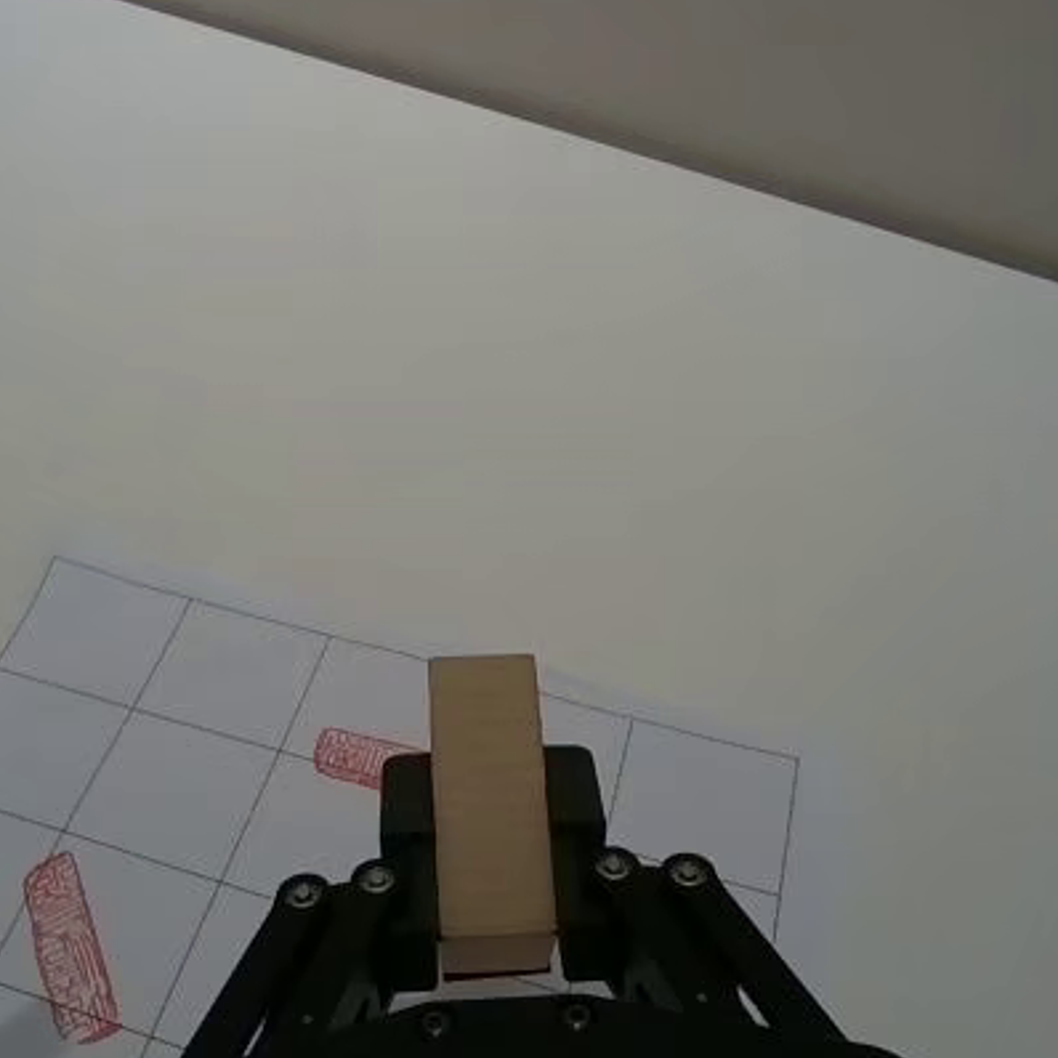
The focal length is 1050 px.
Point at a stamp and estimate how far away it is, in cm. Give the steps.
Location: (65, 931)
Edge pixels: (42, 863), (94, 1042)
Span in the image = √((94 - 42)² + (1042 - 863)²) = 186 px
Physical span ≈ 4.0 cm
Distance from the camera = focal length × physical span / span in the image = 1050 × 4.0 / 186 = 22.6 cm
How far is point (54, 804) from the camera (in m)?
0.242
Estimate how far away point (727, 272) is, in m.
0.353
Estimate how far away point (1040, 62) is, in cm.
30.4
